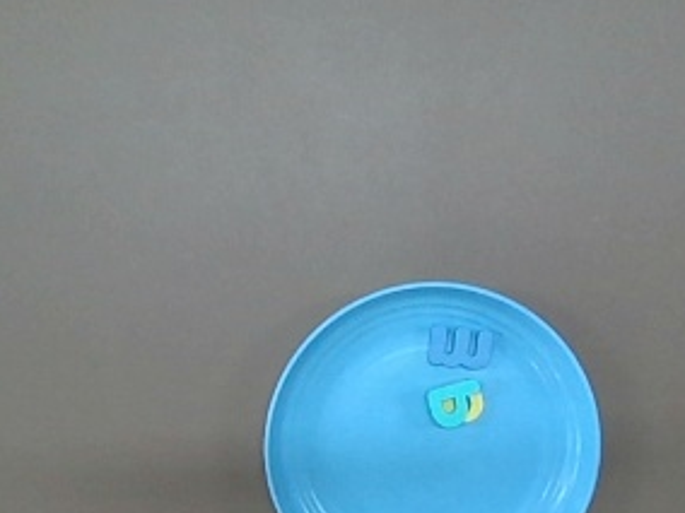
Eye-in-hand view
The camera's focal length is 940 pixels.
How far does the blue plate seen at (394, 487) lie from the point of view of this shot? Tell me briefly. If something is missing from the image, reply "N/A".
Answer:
22.0 inches.
